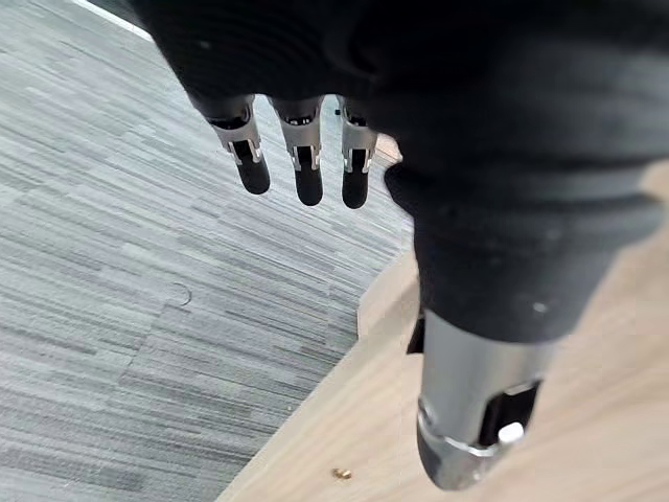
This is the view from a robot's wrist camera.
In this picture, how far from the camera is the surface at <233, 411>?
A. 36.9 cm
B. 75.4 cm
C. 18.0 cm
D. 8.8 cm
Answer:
B. 75.4 cm
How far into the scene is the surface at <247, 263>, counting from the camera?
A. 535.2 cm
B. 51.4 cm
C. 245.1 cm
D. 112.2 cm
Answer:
D. 112.2 cm
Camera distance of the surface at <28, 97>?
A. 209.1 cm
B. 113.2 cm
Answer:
B. 113.2 cm
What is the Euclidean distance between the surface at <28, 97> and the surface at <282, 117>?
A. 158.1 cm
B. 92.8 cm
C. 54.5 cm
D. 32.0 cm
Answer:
A. 158.1 cm
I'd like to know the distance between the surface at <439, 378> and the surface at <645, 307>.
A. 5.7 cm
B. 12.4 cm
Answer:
A. 5.7 cm
